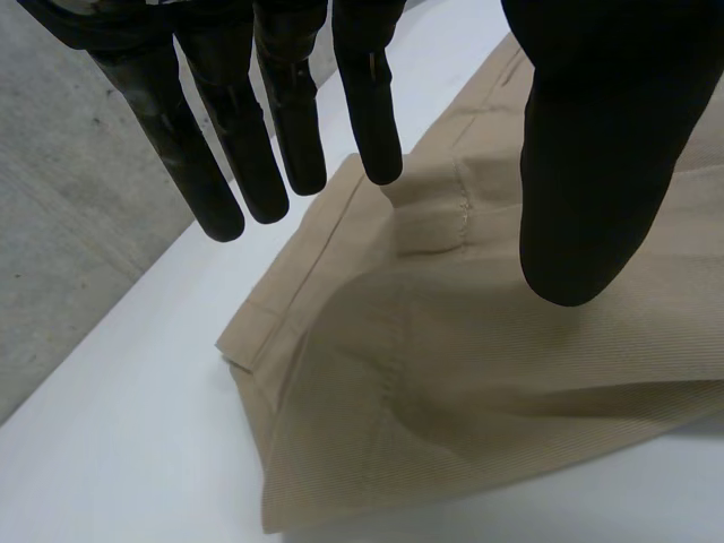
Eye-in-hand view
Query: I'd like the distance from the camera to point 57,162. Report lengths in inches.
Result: 18.4
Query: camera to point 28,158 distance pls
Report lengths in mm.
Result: 450
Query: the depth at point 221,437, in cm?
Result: 22.2
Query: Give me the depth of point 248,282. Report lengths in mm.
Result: 331
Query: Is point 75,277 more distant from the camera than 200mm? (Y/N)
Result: Y.
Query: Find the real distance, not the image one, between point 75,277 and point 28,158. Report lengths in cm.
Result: 12.8
